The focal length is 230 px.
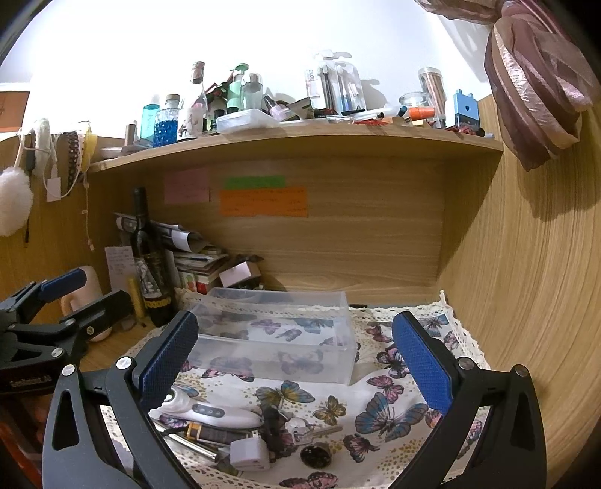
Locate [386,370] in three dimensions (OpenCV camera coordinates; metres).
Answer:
(0.139, 0.183, 0.298)

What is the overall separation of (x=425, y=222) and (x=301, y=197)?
28.2cm

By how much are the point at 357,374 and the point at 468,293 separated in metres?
0.243

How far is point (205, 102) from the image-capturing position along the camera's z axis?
0.313 meters

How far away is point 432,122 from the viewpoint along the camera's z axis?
247 mm

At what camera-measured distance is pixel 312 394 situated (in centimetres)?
26.6

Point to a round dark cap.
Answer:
[315, 453]

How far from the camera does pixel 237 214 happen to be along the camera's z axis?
0.523m

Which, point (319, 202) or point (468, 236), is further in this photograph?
point (319, 202)

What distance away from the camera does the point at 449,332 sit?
13.79 inches

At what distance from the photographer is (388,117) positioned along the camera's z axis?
0.239 m

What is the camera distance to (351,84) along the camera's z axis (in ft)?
1.218

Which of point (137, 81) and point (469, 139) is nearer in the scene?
point (469, 139)

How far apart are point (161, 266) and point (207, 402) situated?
27.4cm

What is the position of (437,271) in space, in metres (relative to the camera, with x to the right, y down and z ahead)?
(0.336, 0.052, 0.471)

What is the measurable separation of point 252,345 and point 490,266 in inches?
14.50

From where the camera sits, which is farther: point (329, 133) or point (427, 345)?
point (329, 133)

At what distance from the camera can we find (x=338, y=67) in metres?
0.360
